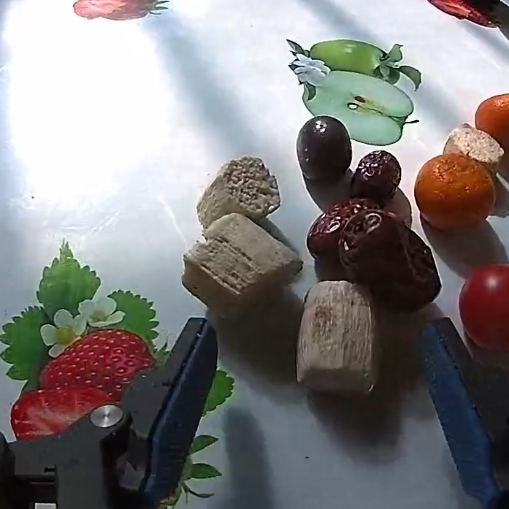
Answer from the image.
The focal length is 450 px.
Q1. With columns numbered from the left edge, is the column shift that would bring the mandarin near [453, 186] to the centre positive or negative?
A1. negative

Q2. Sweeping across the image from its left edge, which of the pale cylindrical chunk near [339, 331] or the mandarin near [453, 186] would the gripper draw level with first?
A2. the pale cylindrical chunk

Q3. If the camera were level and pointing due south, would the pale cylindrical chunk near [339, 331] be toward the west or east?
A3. west

